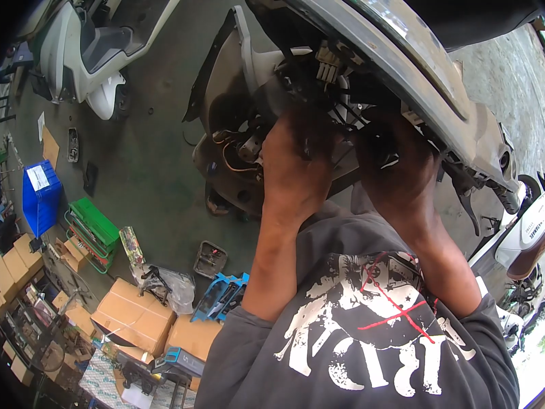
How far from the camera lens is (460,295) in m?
0.186

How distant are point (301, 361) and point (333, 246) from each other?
24.1 cm

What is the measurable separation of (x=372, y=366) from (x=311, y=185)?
202mm

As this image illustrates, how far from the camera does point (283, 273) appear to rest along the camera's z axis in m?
0.268

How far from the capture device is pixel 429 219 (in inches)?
7.05

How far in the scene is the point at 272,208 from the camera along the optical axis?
0.221m

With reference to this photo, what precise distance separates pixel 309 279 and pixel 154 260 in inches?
58.00

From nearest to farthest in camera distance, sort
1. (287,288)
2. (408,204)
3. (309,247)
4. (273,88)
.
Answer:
(408,204) < (273,88) < (287,288) < (309,247)

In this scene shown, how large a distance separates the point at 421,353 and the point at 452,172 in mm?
202

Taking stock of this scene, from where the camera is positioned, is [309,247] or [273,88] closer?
[273,88]

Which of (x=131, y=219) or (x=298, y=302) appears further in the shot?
(x=131, y=219)

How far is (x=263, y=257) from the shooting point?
248 millimetres

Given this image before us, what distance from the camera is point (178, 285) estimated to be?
128.1cm

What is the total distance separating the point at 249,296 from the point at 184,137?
111.1 centimetres

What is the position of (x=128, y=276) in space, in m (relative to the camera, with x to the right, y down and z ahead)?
(-1.235, 0.588, 1.407)

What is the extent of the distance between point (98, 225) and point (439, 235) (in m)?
1.900

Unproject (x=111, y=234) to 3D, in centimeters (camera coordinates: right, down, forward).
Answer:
(-123.3, 21.2, 125.1)

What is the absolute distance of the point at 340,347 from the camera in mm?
182

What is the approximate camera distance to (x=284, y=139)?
0.195 meters

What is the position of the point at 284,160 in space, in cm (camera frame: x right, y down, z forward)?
(1.1, -4.1, 19.7)

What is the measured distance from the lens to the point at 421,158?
0.468 feet

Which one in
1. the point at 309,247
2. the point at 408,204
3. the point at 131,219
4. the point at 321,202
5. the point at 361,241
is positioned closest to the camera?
the point at 408,204
